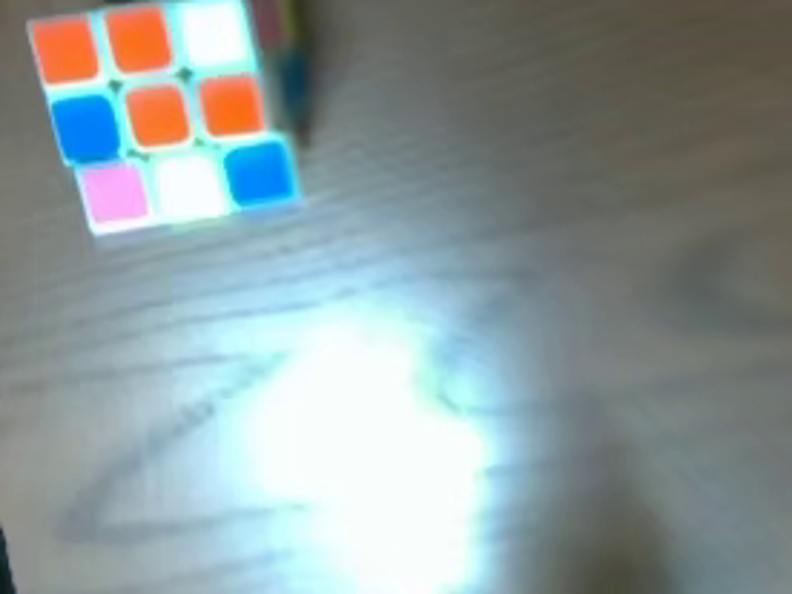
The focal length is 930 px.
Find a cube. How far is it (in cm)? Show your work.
Location: (170, 73)
Opposite edges: (157, 2), (196, 220)
Apparent size = sqrt((196 - 157)^2 + (220 - 2)^2) = 221 px
Real size: about 5.5 cm
Distance from the camera = focal length * real size / apparent size = 930 * 5.5 / 221 = 23.1 cm
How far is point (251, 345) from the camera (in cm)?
31.4
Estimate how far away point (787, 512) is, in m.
0.339
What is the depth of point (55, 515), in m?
0.334
